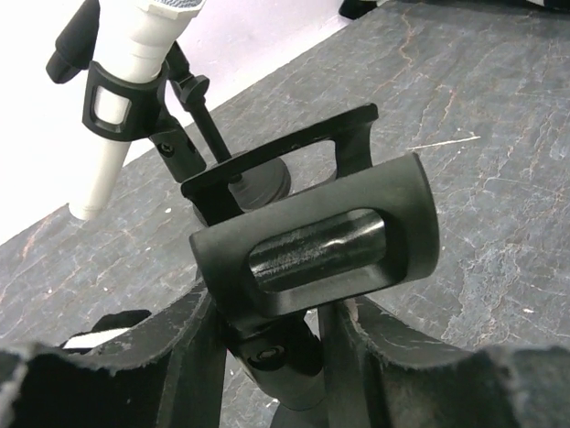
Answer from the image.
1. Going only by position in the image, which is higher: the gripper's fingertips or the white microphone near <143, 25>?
the white microphone near <143, 25>
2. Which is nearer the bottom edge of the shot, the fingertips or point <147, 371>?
point <147, 371>
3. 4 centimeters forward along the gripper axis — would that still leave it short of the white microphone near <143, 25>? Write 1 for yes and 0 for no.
1
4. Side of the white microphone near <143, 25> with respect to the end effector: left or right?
left
